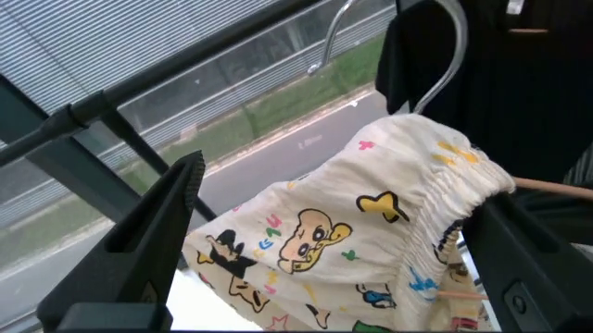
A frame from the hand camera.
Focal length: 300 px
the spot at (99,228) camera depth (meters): 1.66
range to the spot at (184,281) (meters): 1.69
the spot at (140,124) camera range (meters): 1.63
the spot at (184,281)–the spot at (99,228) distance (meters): 0.55
